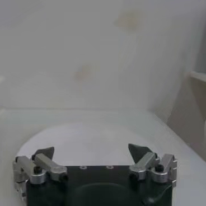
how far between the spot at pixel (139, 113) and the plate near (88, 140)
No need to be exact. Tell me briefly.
Estimated: 294 millimeters.
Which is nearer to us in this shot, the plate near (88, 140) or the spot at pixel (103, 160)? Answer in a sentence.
That's the spot at pixel (103, 160).
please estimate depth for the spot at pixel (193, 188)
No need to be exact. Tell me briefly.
About 367 millimeters.
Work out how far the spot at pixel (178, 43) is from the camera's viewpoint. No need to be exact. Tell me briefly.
Looks like 702 millimeters.
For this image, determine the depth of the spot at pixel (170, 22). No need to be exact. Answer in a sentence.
The spot at pixel (170, 22) sits about 674 millimeters away.
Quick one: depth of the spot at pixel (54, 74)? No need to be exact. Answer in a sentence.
That's 648 millimeters.
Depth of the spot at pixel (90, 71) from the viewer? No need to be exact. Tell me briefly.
670 millimeters from the camera.
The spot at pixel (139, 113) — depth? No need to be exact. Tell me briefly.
Roughly 715 millimeters from the viewpoint.
